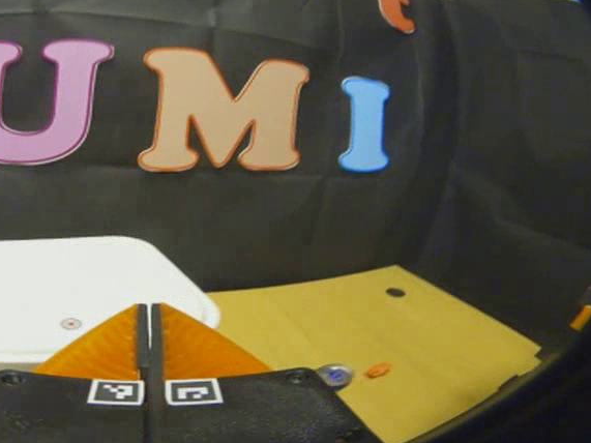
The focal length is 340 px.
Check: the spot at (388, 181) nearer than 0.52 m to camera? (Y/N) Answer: N
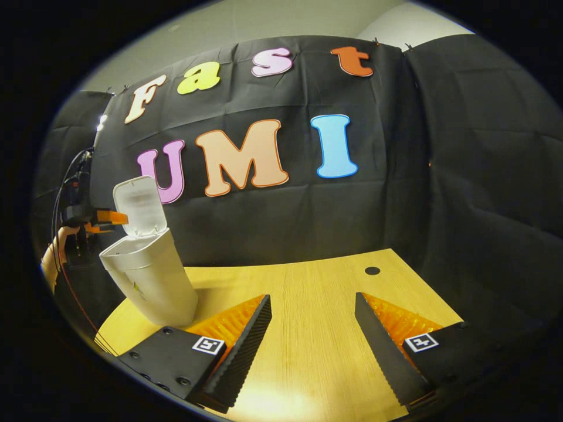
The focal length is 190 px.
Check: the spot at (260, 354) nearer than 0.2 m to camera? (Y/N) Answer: N
